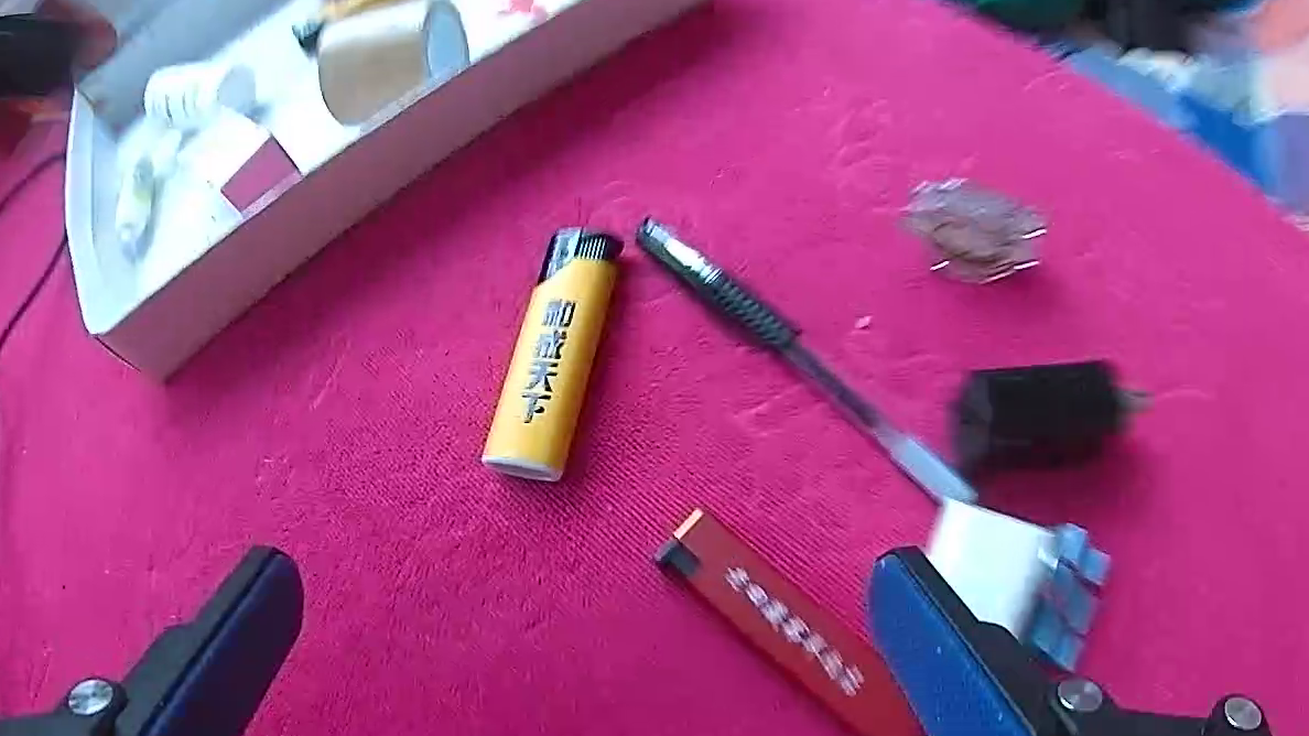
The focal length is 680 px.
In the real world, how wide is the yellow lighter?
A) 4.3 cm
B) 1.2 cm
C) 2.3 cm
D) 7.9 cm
C

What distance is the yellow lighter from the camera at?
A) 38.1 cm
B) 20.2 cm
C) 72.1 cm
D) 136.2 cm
B

